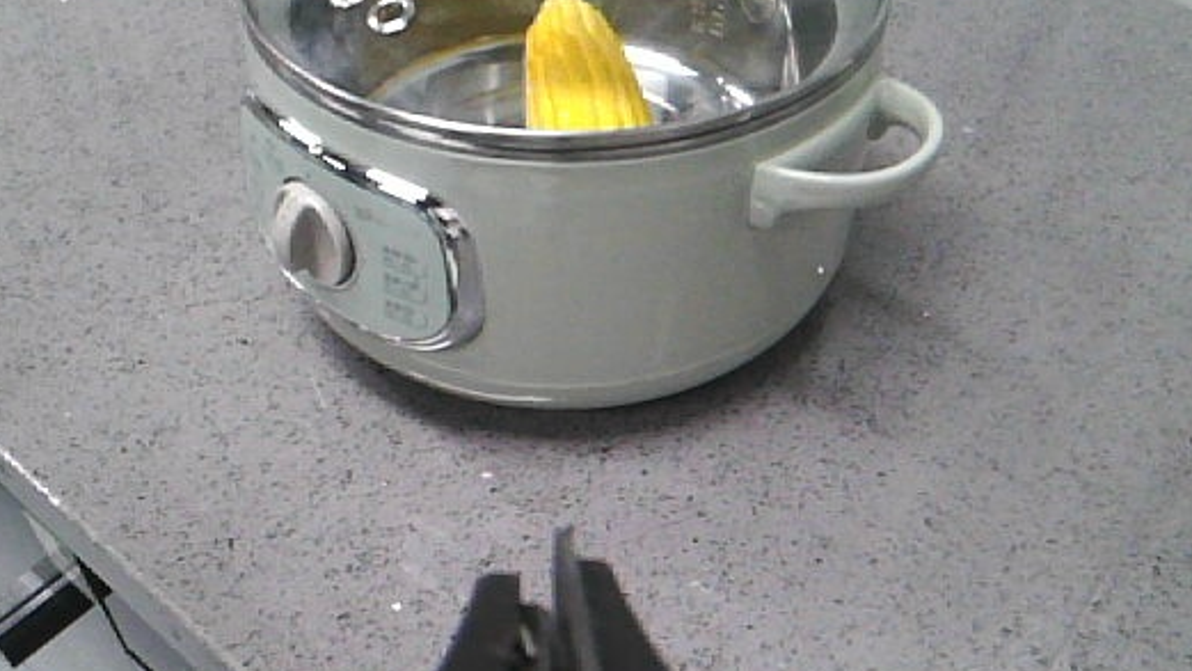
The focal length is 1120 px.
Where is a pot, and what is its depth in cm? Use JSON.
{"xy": [504, 259], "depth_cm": 36.4}
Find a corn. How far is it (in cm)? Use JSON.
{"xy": [582, 85], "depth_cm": 43.9}
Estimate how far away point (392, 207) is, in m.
0.36
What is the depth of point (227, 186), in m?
0.55
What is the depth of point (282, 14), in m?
0.41
